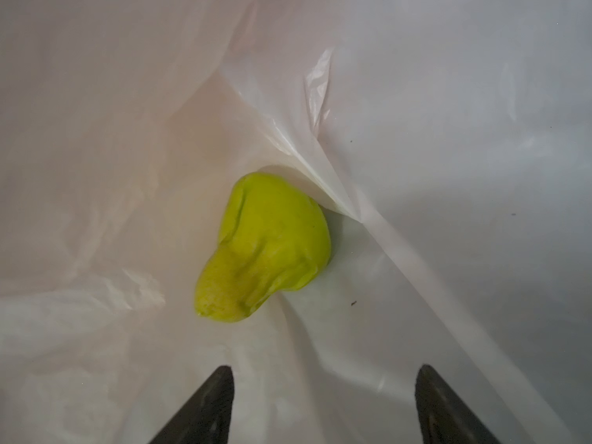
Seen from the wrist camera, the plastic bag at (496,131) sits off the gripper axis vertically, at 7 cm up.
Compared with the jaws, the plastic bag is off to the right.
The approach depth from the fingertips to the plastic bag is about 7 cm.
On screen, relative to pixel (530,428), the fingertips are higher.
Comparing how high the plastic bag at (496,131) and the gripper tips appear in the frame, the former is higher.
